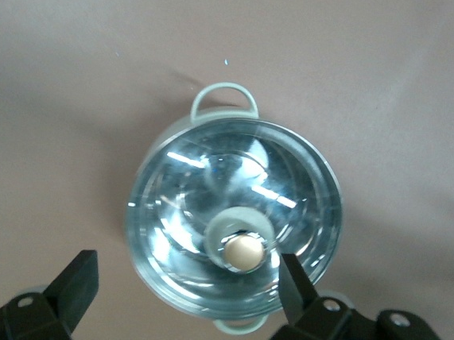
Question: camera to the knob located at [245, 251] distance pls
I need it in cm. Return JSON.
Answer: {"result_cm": 28.0}

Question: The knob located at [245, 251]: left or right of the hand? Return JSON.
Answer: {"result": "right"}

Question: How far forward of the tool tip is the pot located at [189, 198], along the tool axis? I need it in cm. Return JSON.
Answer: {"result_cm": 26.7}

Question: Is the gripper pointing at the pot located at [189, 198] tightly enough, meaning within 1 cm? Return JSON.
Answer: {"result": false}

